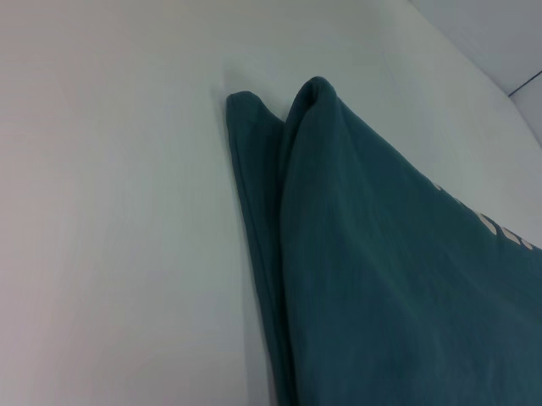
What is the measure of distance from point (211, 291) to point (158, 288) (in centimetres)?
2.7

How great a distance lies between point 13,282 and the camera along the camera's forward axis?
0.17 meters

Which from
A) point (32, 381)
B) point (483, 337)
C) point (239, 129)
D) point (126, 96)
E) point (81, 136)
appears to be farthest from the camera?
point (483, 337)

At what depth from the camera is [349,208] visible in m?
0.34

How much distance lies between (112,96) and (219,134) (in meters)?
0.07

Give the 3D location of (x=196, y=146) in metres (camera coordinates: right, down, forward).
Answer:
(-0.037, -0.032, 0.278)

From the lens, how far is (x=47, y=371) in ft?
0.53

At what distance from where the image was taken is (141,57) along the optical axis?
29.1 cm

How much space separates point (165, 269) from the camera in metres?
0.22

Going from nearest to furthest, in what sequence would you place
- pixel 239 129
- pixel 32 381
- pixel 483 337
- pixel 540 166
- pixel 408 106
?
pixel 32 381, pixel 239 129, pixel 483 337, pixel 408 106, pixel 540 166

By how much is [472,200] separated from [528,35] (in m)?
0.72

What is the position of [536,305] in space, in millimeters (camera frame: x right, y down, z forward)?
(256, 94, 493)

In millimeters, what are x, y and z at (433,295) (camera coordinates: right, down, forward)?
(116, 62, 360)

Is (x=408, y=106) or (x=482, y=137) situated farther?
(x=482, y=137)

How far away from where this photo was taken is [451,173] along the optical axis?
563 millimetres

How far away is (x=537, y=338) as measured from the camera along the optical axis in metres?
0.45

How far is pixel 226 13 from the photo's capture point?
40.2 centimetres

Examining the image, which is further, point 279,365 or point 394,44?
point 394,44

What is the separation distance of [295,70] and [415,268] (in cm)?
18.9

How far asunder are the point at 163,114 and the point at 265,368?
0.14 m

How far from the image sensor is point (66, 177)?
0.21 meters

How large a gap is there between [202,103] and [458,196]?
13.00 inches

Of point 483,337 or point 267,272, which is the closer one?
point 267,272
